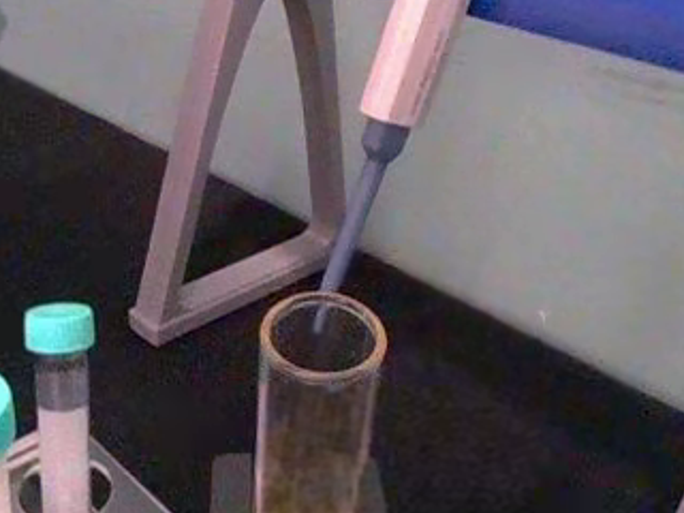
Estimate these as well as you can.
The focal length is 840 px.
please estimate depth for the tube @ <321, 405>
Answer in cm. Approximately 11.6 cm.
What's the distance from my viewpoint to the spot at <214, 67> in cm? Approximately 40.7 cm.
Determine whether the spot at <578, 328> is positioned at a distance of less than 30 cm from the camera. No.
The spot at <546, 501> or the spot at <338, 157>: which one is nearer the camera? The spot at <546, 501>.
